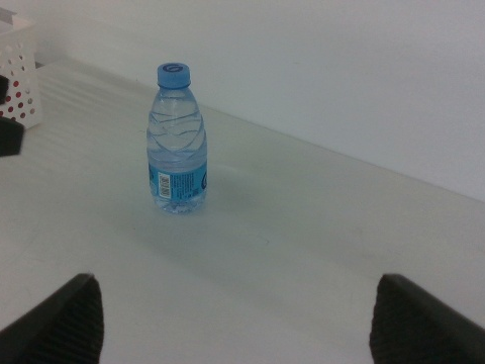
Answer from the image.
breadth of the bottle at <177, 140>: 6 centimetres.
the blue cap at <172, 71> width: 3 centimetres.
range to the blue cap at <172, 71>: 43 centimetres.
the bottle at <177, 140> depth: 46 centimetres.
